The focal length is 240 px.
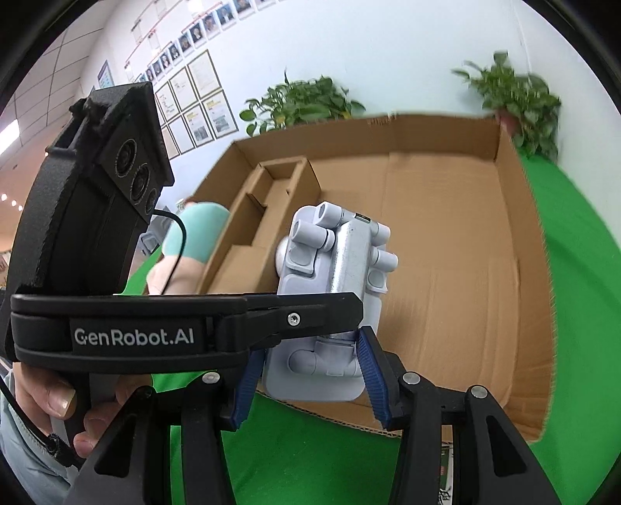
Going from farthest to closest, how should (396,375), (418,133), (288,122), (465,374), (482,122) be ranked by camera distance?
(288,122), (418,133), (482,122), (465,374), (396,375)

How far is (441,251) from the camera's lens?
22.9 centimetres

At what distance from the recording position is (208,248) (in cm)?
26.3

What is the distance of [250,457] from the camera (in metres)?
0.179

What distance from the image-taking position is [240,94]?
108.7 centimetres

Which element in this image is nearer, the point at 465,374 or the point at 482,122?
the point at 465,374

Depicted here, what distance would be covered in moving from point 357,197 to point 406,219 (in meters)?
0.078

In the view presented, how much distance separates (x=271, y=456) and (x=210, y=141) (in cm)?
181.2

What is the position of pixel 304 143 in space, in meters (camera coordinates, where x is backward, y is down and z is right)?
(-0.343, -0.200, -0.009)

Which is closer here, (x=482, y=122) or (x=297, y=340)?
(x=297, y=340)

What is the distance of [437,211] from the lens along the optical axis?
25.0cm

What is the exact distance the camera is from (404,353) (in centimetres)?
19.9

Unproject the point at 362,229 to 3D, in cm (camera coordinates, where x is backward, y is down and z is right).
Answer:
(-12.5, -2.1, 2.8)

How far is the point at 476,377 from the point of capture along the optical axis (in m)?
0.160

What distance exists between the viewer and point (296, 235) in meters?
0.116

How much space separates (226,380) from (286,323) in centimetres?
3.1

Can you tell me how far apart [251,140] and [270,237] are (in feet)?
0.698
